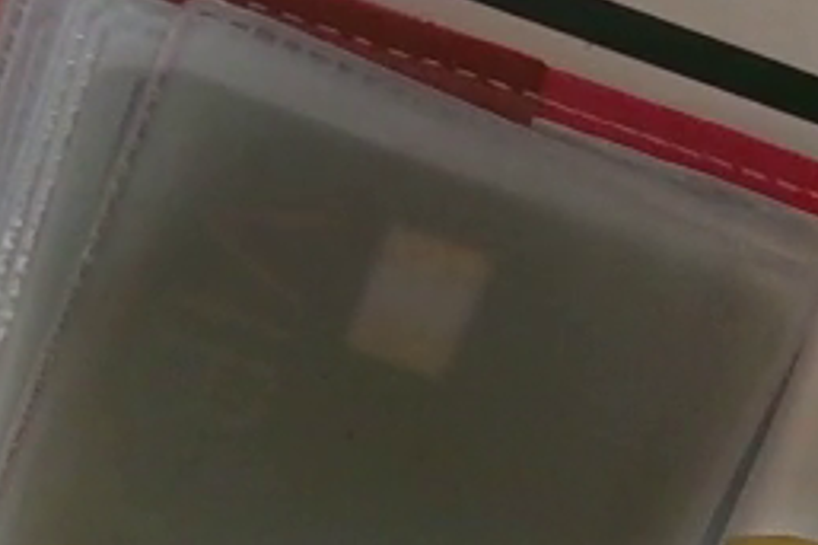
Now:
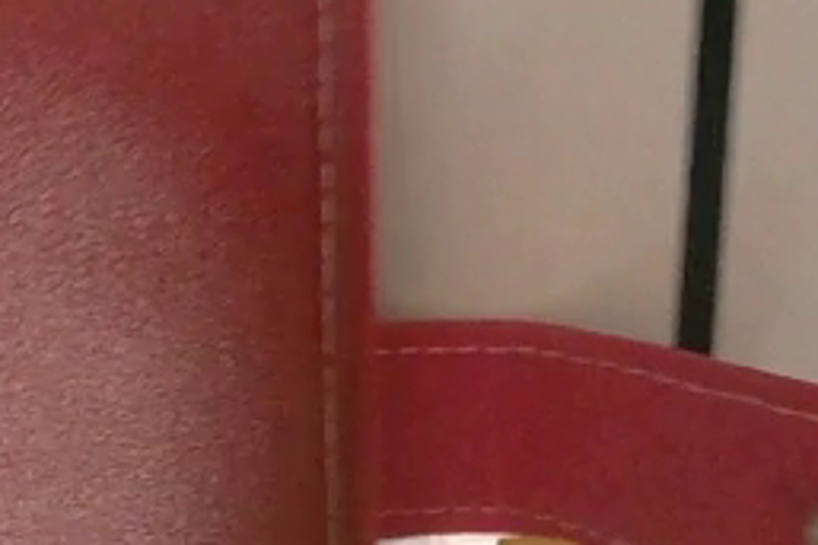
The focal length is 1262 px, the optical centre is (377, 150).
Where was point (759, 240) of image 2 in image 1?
out of view
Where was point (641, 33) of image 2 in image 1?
out of view
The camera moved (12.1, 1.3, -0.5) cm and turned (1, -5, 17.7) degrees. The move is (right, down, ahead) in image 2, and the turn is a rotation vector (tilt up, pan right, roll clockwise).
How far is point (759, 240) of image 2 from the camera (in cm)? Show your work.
Match in image 1: out of view, so can't triangulate
Depth ≈ 11.6 cm
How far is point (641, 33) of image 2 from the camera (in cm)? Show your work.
Match in image 1: out of view, so can't triangulate
Depth ≈ 11.2 cm
